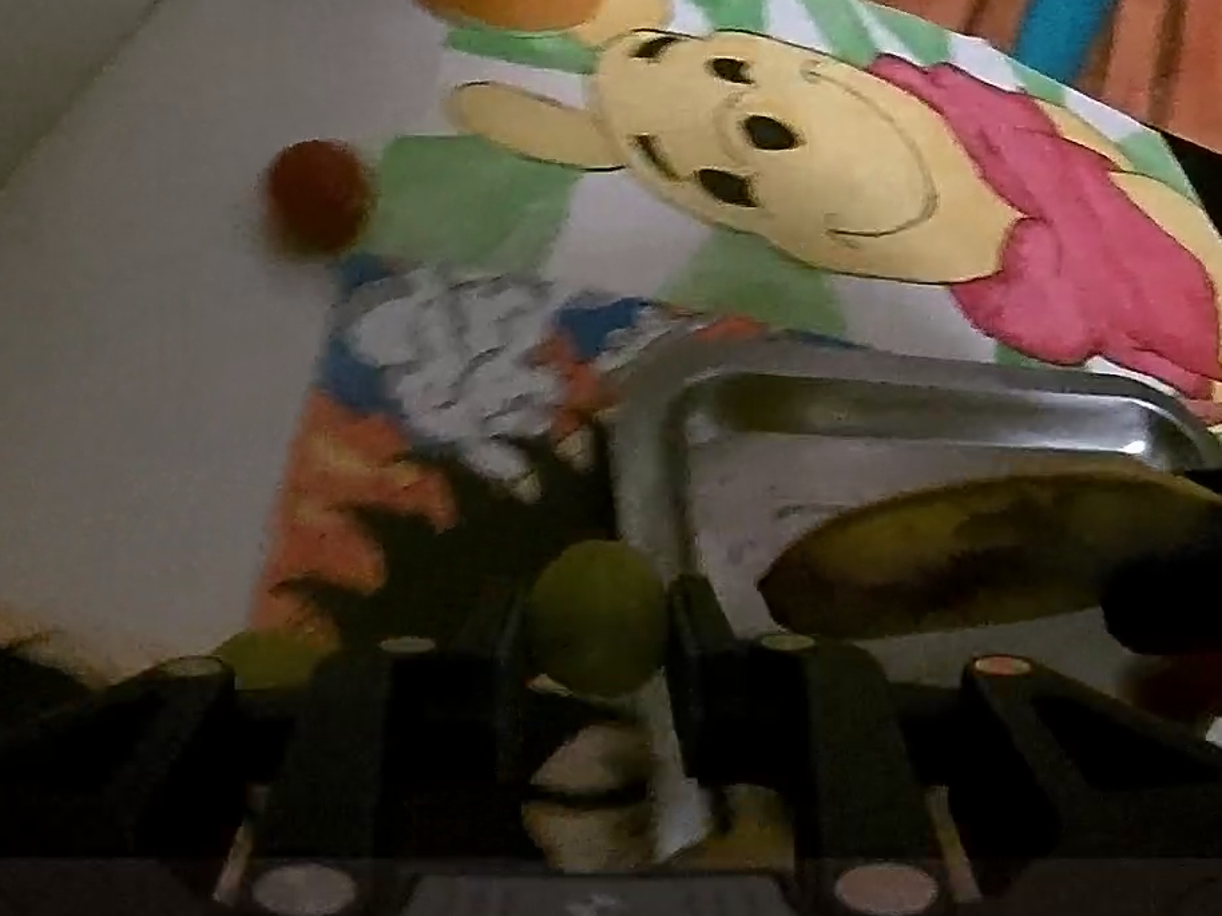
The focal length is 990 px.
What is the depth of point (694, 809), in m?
0.181
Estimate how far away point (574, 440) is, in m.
0.254
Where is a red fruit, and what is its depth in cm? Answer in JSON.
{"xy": [317, 194], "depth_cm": 26.6}
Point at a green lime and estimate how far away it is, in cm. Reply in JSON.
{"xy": [596, 614], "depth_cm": 13.8}
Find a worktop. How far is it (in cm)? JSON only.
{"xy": [78, 292], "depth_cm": 24.6}
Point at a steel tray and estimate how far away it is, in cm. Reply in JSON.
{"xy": [654, 433], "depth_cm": 24.7}
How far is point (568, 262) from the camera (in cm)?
29.8
